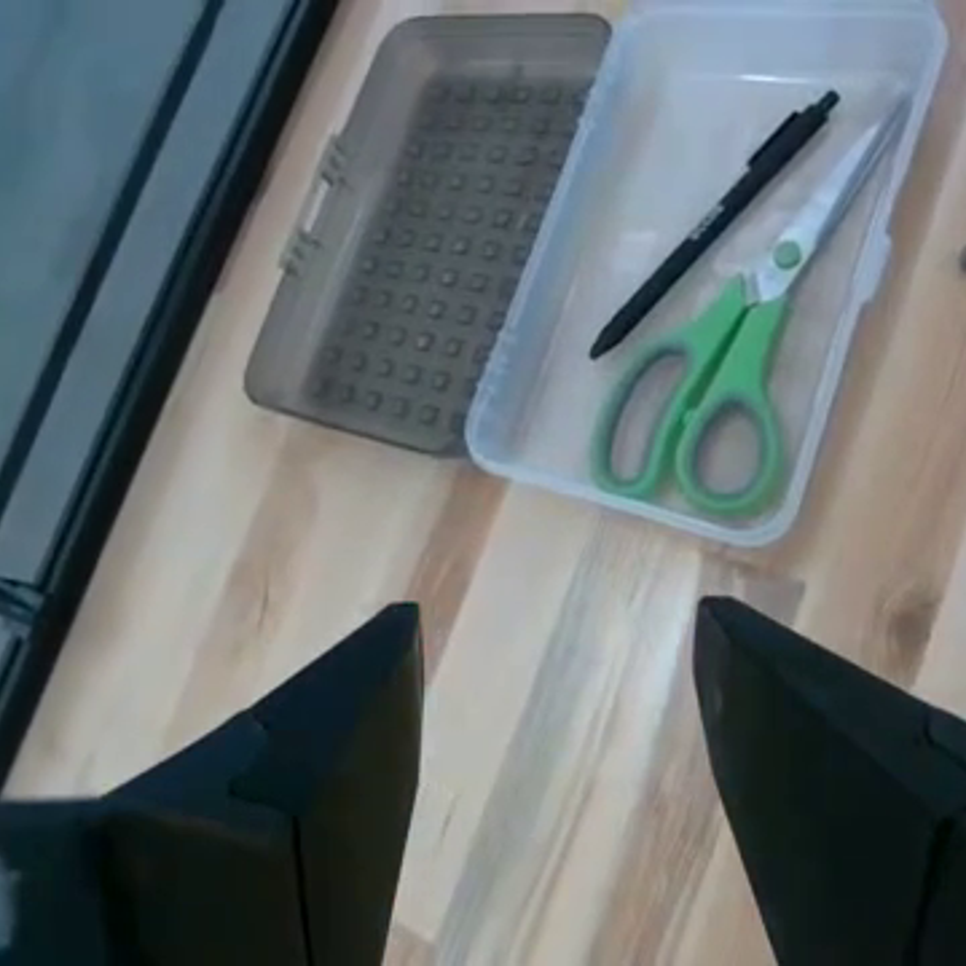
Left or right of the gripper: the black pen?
Right
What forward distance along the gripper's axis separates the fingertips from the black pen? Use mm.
About 277 mm
